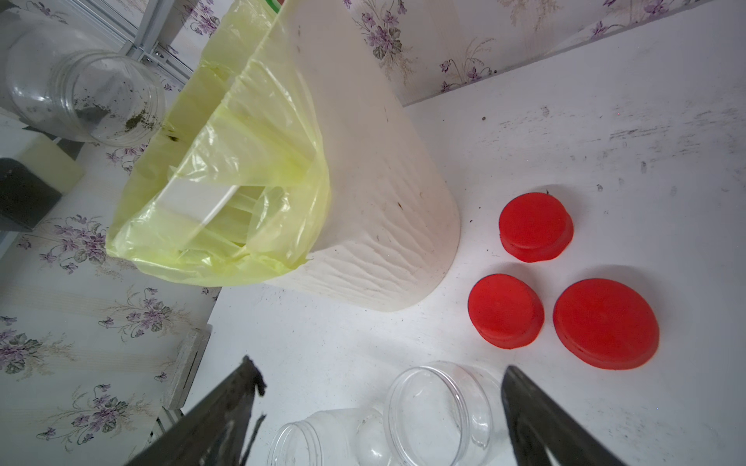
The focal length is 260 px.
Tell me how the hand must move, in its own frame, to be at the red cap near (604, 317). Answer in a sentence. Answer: In the gripper's own frame, the offset from the fingertips to the red cap near (604, 317) is 18.9 cm right, 6.9 cm down and 10.4 cm forward.
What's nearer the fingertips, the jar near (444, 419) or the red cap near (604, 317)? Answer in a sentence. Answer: Of the jar near (444, 419) and the red cap near (604, 317), the manipulator's fingertips sit nearer to the jar.
